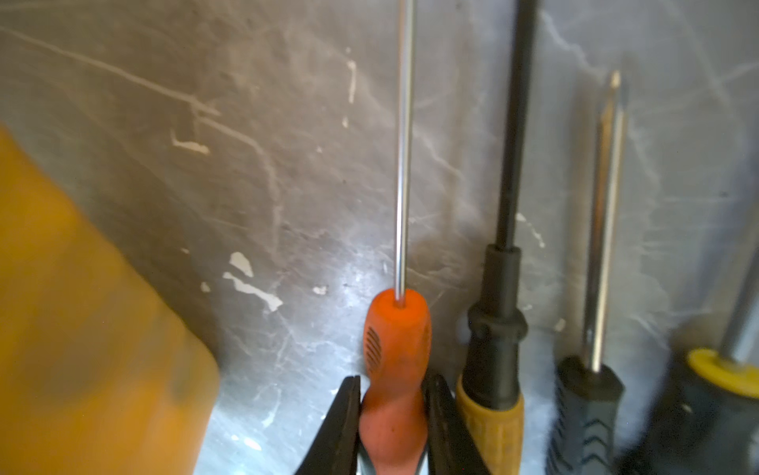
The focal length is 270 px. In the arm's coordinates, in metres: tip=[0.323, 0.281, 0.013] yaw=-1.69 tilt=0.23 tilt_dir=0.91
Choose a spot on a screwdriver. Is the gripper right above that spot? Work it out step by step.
Screwdriver: pixel (589, 386)
Where the gripper would land: (385, 390)
Offset right in the picture: about 0.059 m
Offset up in the picture: about 0.017 m
Picture right, in the arm's axes = (cos(yaw), sin(yaw)) = (cos(-1.69), sin(-1.69)) = (-0.119, -0.993)
Picture up, in the arm's axes = (-sin(yaw), cos(yaw)) = (0.993, -0.119)
Move = offset right * picture right + offset up * picture up = 0.059 * (-0.119, -0.993) + 0.017 * (0.993, -0.119) = (0.010, -0.061) m
Goal = tip + move = (0.323, 0.281) + (0.010, -0.061) = (0.333, 0.220) m
Distance to move = sqrt(0.010^2 + (-0.061)^2) = 0.062 m
Lined up (within 0.02 m)? 0.062 >= 0.02, so no
